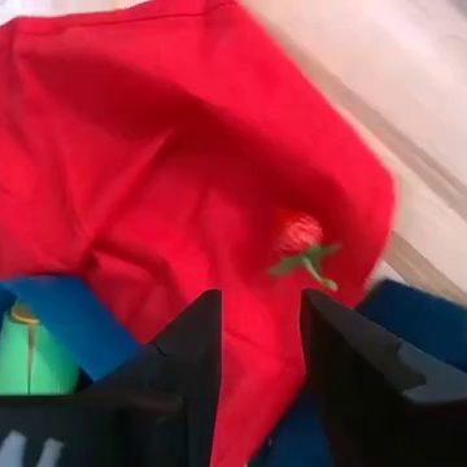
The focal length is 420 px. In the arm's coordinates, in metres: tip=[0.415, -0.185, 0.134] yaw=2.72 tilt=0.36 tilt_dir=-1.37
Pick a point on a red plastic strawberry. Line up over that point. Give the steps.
Red plastic strawberry: pixel (302, 251)
Where the gripper would land: (293, 257)
Offset right in the picture ~ 0.005 m
Offset up in the picture ~ 0.004 m
Picture right, in the arm's axes = (cos(yaw), sin(yaw)) = (cos(2.72), sin(2.72)) = (-0.912, 0.409)
Picture up, in the arm's axes = (-sin(yaw), cos(yaw)) = (-0.409, -0.912)
Move = offset right * picture right + offset up * picture up = 0.005 * (-0.912, 0.409) + 0.004 * (-0.409, -0.912) = (-0.006, -0.002) m
Target = tip + move = (0.415, -0.185) + (-0.006, -0.002) = (0.409, -0.187) m
Distance to move = sqrt((-0.006)**2 + (-0.002)**2) = 0.006 m
Lined up to begin with (within 0.02 m)? 0.006 < 0.02, so yes
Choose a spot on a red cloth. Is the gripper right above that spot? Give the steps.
Red cloth: pixel (95, 148)
Where the gripper would land: (293, 257)
Offset right in the picture ~ -0.116 m
Offset up in the picture ~ 0.060 m
Picture right, in the arm's axes = (cos(yaw), sin(yaw)) = (cos(2.72), sin(2.72)) = (-0.912, 0.409)
Picture up, in the arm's axes = (-sin(yaw), cos(yaw)) = (-0.409, -0.912)
Move = offset right * picture right + offset up * picture up = -0.116 * (-0.912, 0.409) + 0.060 * (-0.409, -0.912) = (0.081, -0.102) m
Target = tip + move = (0.415, -0.185) + (0.081, -0.102) = (0.496, -0.287) m
Distance to move = sqrt(0.081**2 + (-0.102)**2) = 0.130 m
Lined up (within 0.02 m)? 0.130 >= 0.02, so no
